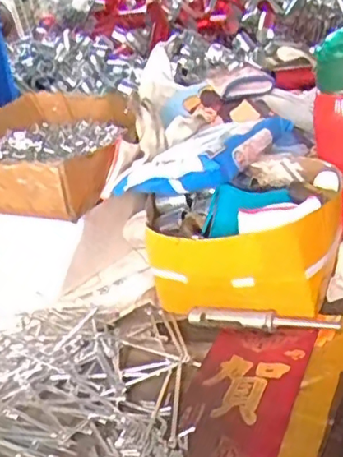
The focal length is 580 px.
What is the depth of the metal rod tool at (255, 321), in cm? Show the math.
Opposite edges: (187, 317), (342, 325)
True size across the view ≈ 13.6 cm
Size in pixels = √((342 − 187)² + (325 − 317)²) = 155 px
Depth = focal length × true size ÷ size in pixels = 580 × 13.6 ÷ 155 = 50.9 cm
